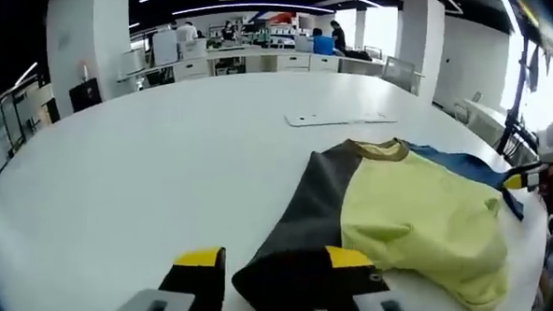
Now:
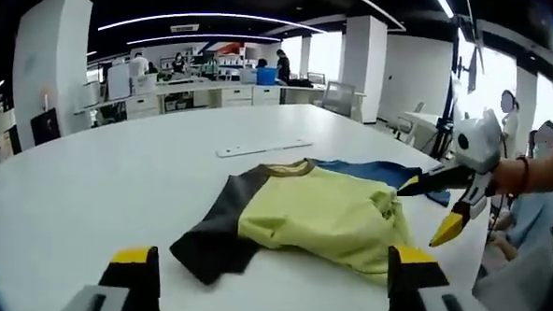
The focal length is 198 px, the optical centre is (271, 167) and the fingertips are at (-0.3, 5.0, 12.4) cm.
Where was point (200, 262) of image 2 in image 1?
[283, 304]
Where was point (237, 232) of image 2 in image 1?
[341, 244]
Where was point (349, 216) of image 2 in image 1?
[469, 227]
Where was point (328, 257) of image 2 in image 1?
[445, 284]
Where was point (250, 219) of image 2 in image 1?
[357, 227]
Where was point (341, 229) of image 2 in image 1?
[464, 245]
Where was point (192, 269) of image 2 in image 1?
out of view
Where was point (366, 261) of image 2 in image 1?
[481, 290]
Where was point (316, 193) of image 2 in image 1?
[418, 189]
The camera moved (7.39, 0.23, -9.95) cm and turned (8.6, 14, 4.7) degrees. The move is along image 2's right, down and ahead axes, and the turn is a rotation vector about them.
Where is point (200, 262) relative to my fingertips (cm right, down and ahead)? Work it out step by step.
Same point in image 1: (283, 304)
Lens distortion: significant, but it mostly cancels in the depth
With the camera's turn undone = (283, 304) rotated by (-8.6, -14, -4.7) degrees = (247, 355)
Shift in y = 355 − 262 = 93 px
Pixels from centre = 355 − 167 = 188 px
Depth = (focal length × move down − pixels from centre × move ahead) / shift = (198 × 0.23 − 188 × (-9.95)) / 93 = (45.54 − (-1870.6)) / 93 = 1916.14 / 93 = 20.6 cm
Right of the camera ≈ -8.5 cm
Down from the camera ≈ 11.5 cm
From the fingertips = (right, down, depth) − fingertips = (-8.5, 11.5, 20.6) − (-0.3, 5.0, 12.4) = (-8.2, 6.5, 8.2) cm
Would the fingertips close on that exact spot? no
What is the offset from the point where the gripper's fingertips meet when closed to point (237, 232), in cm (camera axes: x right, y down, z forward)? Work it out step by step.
Same point in image 1: (341, 244)
Lens distortion: too large to triangulate
Depth ≈ 25.2 cm
Right of the camera ≈ -4.5 cm
Down from the camera ≈ 8.7 cm
From the fingertips = (right, down, depth) − fingertips = (-4.5, 8.7, 25.2) − (-0.3, 5.0, 12.4) = (-4.2, 3.7, 12.8) cm
Would the fingertips close on that exact spot? no
